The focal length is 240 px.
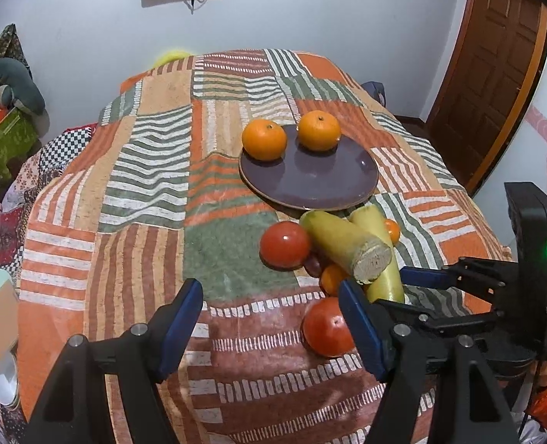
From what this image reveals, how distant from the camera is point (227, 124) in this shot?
0.389 meters

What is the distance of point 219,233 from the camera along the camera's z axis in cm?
25.2

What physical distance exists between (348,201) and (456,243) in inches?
6.81

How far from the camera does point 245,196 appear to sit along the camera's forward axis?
28.0cm

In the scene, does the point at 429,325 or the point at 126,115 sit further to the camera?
the point at 126,115

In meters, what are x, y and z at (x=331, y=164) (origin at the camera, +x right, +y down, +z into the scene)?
(0.085, -0.085, 0.334)

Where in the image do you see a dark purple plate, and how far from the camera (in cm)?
[309, 179], 30.8 cm

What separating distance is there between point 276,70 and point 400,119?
5.886ft

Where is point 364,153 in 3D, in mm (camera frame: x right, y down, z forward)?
(139, -104, 335)

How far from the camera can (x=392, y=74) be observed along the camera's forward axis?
4.603ft

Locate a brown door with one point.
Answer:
[495, 68]

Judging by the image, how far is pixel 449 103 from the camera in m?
1.444

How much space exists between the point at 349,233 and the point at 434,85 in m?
2.300

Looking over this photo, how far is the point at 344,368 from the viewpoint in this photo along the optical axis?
161 mm

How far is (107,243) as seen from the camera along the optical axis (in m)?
0.224

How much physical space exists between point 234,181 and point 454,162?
2.120 metres

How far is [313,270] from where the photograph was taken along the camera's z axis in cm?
22.5

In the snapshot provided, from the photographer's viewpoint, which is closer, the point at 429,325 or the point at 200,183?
the point at 429,325

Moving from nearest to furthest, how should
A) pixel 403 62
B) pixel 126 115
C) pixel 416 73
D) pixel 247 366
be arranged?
pixel 247 366 < pixel 126 115 < pixel 403 62 < pixel 416 73
